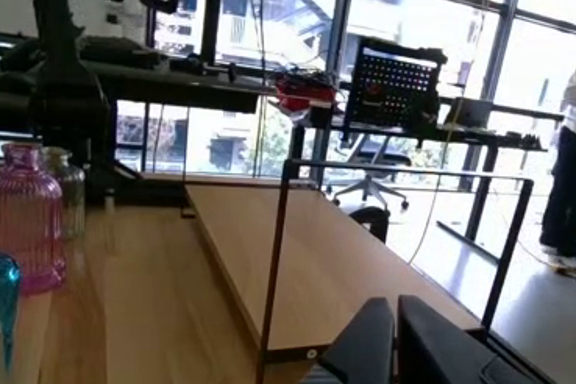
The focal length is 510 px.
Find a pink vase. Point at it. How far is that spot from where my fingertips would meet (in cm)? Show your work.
Where the fingertips would meet: pixel (393, 318), depth ≈ 10.9 cm
Pink vase: pixel (21, 189), depth ≈ 40.5 cm
Forward = object depth - fingertip depth = 40.5 - 10.9 = 29.6 cm
Right of the fingertips ≈ -27.1 cm
Down from the fingertips ≈ -5.3 cm
Straight-line distance = √(forward² + right² + down²) = √(29.6² + (-27.1)² + (-5.3)²) = 40.5 cm
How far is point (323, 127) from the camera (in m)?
2.687
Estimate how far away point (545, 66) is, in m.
4.520
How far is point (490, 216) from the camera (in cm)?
393.0
